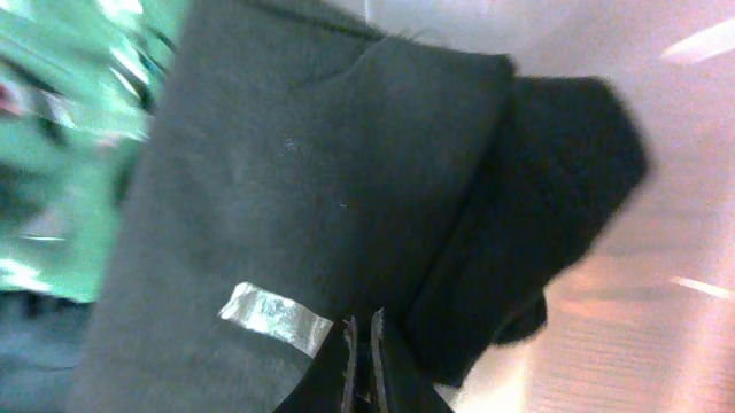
How far does the surface at (408, 383) lie from the point of view of this shot? (Unit: cm) Roughly is fine. Leave out the unit.
Answer: 6
The surface at (244, 220) or the surface at (26, 345), which one's closer?
Answer: surface at (244, 220)
nearer the camera? the dark garment at (300, 172) or the surface at (665, 143)
Answer: dark garment at (300, 172)
Looking at this photo, is the surface at (395, 232) farther from the camera than the surface at (23, 365)?
Answer: no
Is the surface at (70, 350) at less than 9cm from the camera?
Answer: no
